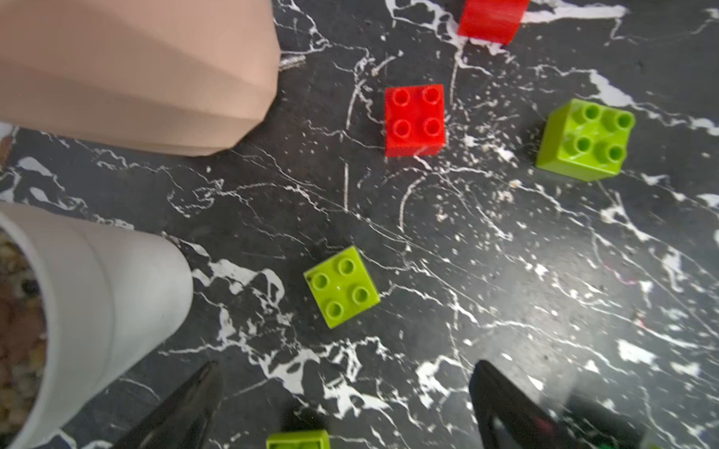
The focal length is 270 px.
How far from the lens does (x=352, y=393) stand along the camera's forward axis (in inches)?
6.45

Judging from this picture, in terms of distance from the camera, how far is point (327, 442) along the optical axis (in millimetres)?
155

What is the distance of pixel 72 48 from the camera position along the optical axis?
0.064 m

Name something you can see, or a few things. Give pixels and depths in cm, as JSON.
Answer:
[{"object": "white pot", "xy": [77, 305], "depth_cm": 9.0}]

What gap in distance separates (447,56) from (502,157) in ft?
0.221

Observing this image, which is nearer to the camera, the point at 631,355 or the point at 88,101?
the point at 88,101

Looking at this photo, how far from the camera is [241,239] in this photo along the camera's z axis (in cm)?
16.8

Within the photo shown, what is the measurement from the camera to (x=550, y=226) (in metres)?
0.164

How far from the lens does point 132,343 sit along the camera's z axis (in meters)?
0.118

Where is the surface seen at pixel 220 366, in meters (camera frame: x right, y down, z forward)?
(-0.088, 0.084, 0.166)

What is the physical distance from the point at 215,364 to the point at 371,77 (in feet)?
0.536

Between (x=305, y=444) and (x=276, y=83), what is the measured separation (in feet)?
0.660

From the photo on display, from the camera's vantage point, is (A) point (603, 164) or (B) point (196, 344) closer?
(A) point (603, 164)

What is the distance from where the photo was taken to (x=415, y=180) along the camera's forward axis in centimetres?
16.7

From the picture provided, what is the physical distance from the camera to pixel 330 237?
0.167 m

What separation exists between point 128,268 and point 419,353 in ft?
0.517

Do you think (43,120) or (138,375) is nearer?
(43,120)

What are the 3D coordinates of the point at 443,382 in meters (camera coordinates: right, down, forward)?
(0.049, 0.088, 0.163)
